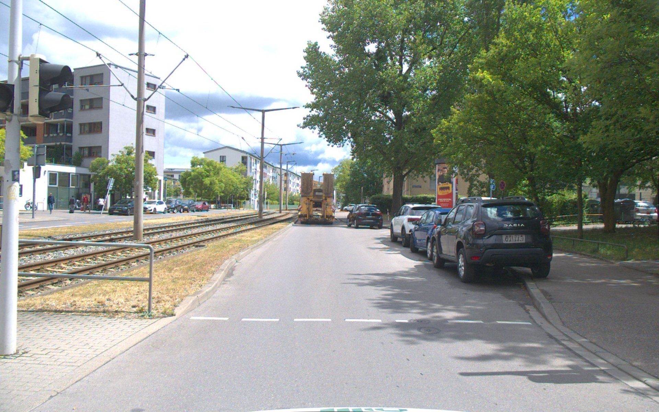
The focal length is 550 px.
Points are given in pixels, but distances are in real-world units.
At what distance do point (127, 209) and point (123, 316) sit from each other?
47.7 meters

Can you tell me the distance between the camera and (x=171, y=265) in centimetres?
1274

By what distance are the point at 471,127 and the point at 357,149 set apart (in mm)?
20064

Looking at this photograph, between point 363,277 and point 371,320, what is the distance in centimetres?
428

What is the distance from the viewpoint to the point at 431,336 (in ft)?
21.9

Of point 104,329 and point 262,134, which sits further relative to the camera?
point 262,134

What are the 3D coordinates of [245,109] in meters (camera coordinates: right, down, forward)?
(-8.35, -8.33, 51.63)

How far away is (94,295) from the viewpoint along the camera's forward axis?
8.57 meters

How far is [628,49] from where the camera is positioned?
9.61 m

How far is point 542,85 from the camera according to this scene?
2216cm

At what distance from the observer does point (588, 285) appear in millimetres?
10222

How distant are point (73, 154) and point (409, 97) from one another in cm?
4752

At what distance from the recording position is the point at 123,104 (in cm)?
6758

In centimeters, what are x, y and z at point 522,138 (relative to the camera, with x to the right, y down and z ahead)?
(846, -273, 2494)

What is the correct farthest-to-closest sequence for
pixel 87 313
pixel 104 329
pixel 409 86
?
pixel 409 86 > pixel 87 313 > pixel 104 329

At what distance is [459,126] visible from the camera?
24.0 m

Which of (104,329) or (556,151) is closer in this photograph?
(104,329)

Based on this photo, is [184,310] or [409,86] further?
[409,86]

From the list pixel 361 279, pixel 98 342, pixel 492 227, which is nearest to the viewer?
pixel 98 342

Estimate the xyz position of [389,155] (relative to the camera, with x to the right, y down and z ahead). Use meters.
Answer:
(4.28, -3.57, 43.78)

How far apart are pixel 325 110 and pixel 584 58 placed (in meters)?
32.2

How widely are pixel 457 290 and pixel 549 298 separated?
1821 millimetres

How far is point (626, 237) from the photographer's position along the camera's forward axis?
21.4m
